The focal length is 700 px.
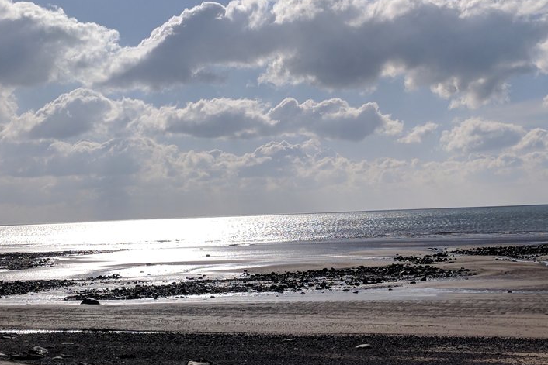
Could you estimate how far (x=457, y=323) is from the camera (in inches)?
1146

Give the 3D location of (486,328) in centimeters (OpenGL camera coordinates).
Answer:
(830, -573, -2731)

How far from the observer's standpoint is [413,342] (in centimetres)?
2436

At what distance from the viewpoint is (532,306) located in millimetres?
33459

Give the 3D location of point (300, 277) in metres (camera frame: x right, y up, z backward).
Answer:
(2.13, -7.64, -56.99)

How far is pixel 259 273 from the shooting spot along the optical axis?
6287 cm

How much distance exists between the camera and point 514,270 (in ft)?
178

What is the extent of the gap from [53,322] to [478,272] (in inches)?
1316

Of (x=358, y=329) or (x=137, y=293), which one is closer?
(x=358, y=329)

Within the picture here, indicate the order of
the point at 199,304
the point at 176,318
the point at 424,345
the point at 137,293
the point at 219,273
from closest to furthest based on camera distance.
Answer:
the point at 424,345
the point at 176,318
the point at 199,304
the point at 137,293
the point at 219,273

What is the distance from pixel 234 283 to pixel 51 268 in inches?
1314

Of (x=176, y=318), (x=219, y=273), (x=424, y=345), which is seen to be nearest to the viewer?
(x=424, y=345)

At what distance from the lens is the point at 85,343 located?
26.3 meters

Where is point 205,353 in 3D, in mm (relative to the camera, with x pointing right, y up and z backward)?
(-2227, -5594, -23320)

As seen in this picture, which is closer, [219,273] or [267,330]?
[267,330]

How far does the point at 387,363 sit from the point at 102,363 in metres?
8.73

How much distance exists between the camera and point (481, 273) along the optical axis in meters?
53.7

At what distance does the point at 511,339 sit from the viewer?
24.3m

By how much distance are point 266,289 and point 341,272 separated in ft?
42.6

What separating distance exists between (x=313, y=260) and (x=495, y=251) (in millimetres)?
20851

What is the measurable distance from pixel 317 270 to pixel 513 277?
19120 mm

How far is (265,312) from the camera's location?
116ft

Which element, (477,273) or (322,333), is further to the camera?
(477,273)
